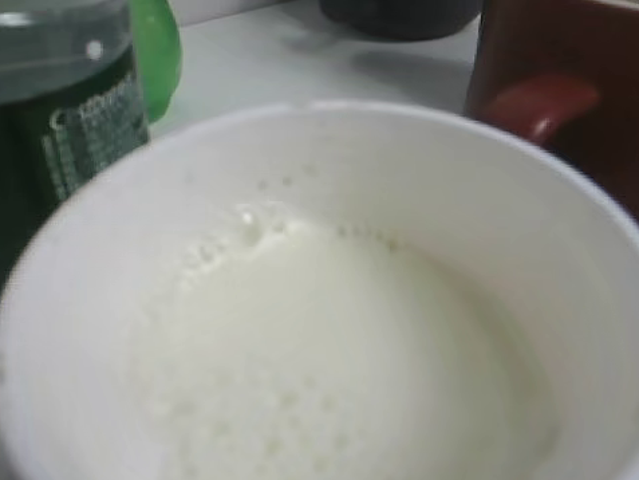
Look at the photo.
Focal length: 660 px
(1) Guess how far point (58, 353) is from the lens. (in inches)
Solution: Close to 3 in.
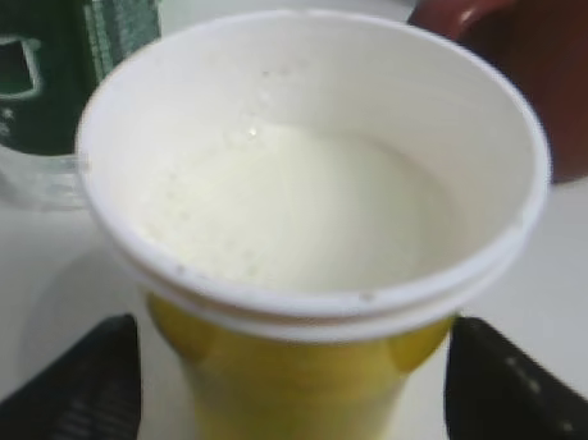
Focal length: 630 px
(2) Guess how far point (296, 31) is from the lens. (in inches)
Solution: Close to 5 in.
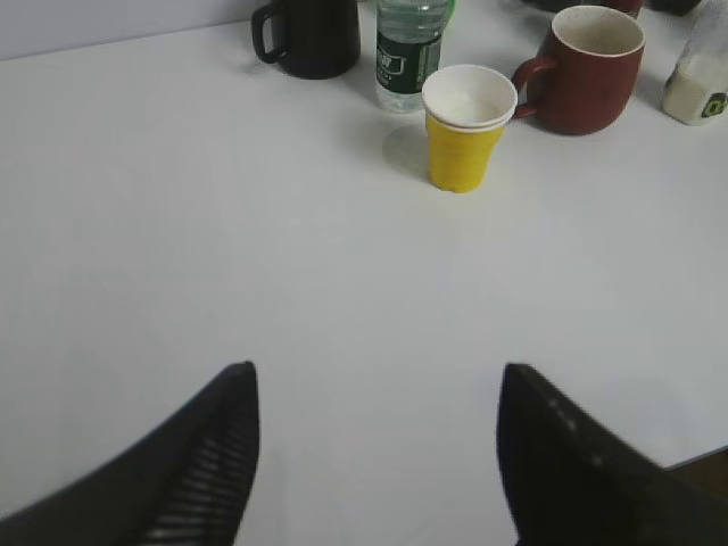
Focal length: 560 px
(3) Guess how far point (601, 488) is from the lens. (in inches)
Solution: Close to 3 in.
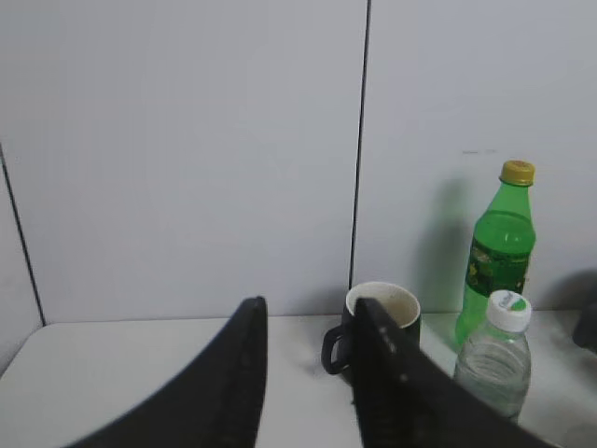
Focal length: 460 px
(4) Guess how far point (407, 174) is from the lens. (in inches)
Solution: Close to 21 in.
